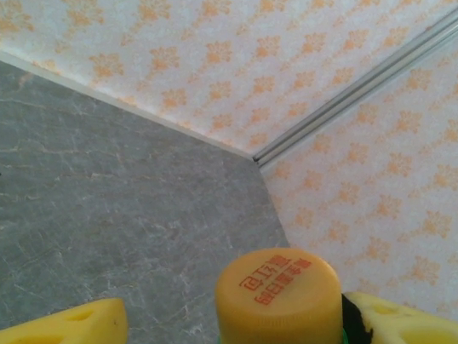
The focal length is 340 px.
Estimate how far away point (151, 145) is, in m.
0.575
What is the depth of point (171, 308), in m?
0.429
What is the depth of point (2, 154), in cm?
36.6
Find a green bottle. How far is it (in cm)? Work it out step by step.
Position in the image: (278, 296)
Edge pixels: (218, 319), (341, 319)
Size in pixels = 341 − 218 = 123 px
Real size ≈ 3.0 cm
Distance from the camera = focal length × real size ÷ size in pixels = 340 × 3.0 ÷ 123 = 8.3 cm
